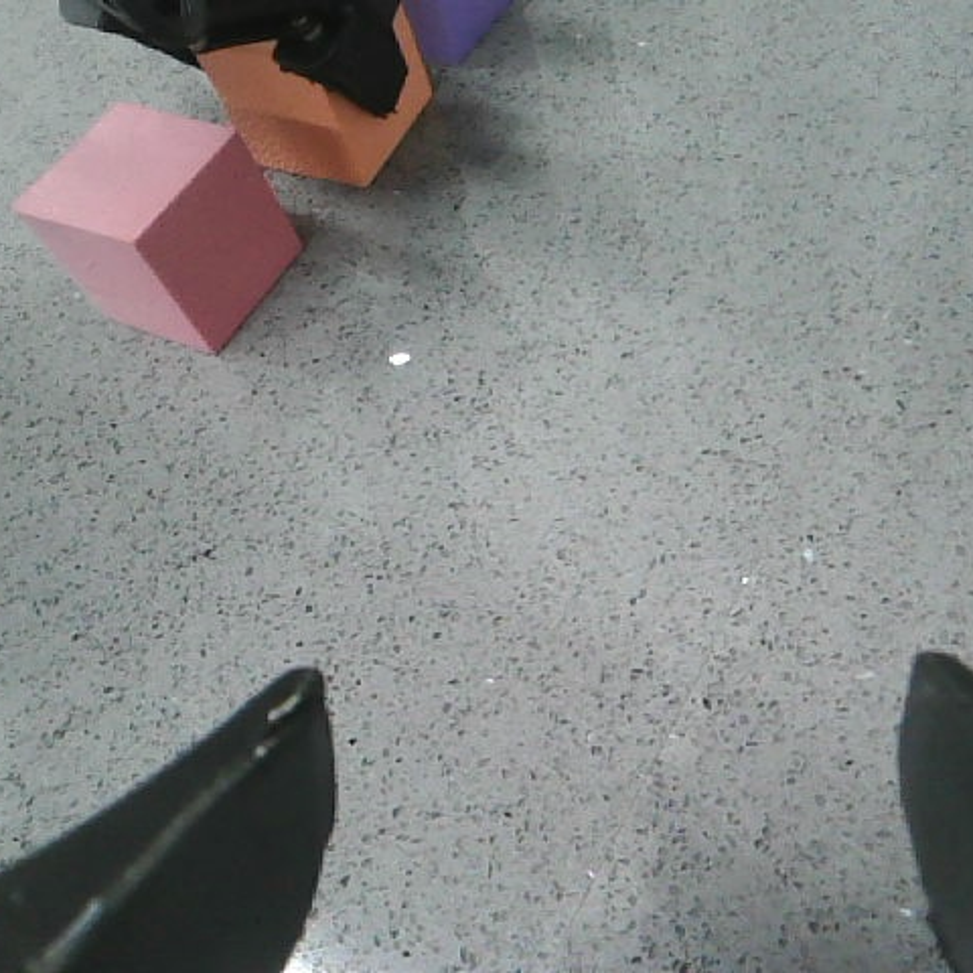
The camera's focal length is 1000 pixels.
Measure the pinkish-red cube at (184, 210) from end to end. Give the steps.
Real size ≈ 8.5 cm
Opposite edges: (93, 299), (247, 149)
Size in pixels = √((247 - 93)² + (299 - 149)²) = 215 px
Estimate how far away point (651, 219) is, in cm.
39.0
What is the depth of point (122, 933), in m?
0.07
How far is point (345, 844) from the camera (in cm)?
27.5
